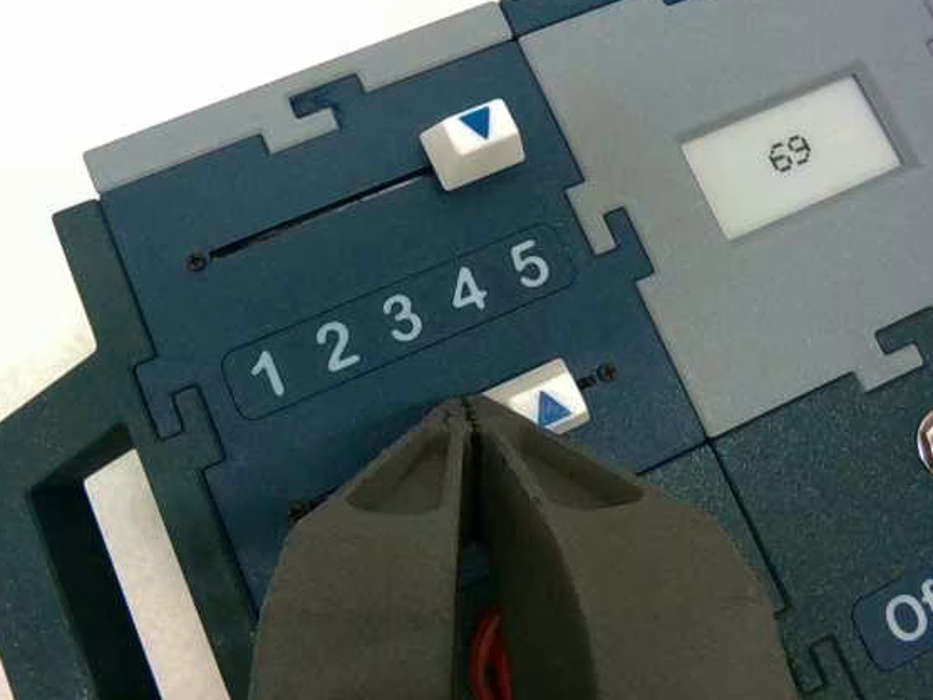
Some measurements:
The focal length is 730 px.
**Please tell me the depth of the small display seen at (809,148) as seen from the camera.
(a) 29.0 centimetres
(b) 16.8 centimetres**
b

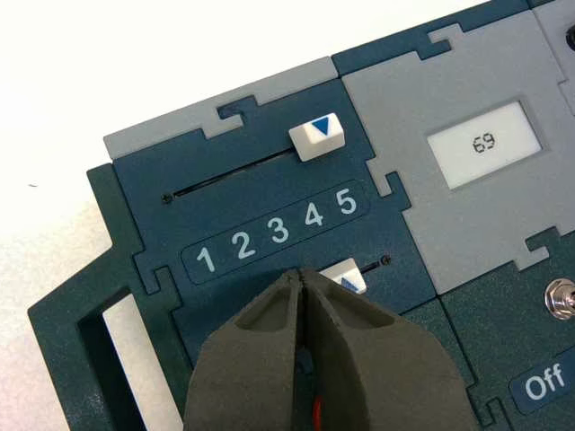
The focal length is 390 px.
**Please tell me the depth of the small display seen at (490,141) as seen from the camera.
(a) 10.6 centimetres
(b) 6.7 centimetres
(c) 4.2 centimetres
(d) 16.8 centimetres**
d

